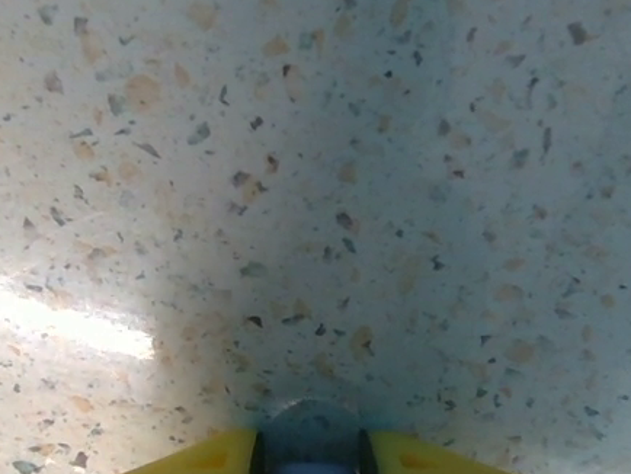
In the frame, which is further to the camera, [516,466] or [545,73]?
[516,466]

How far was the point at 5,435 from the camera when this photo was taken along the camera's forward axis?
0.302ft

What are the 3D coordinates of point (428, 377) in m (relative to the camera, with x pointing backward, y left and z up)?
(-0.088, -0.017, -0.022)

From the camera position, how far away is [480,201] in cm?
7.9

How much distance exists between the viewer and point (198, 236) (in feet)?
0.265

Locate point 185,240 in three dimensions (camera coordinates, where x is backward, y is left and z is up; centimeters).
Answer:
(-8.1, 1.9, -0.1)

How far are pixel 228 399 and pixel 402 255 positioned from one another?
3.6cm

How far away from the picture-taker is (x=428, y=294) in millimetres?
83

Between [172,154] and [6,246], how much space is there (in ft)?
0.094

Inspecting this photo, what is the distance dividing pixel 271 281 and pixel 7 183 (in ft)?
0.129

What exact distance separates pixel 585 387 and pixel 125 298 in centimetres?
7.2

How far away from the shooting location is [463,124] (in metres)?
0.075

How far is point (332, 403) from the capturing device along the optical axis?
0.294 ft

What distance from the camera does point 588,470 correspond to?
0.307 feet

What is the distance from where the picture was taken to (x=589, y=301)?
0.275 ft

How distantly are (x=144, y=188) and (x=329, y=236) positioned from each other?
2.6 centimetres

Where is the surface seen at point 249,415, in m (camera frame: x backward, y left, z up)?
(-0.090, 0.011, -0.029)

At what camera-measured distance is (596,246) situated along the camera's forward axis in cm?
8.1

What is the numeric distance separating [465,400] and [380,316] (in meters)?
0.020

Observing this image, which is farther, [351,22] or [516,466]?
[516,466]
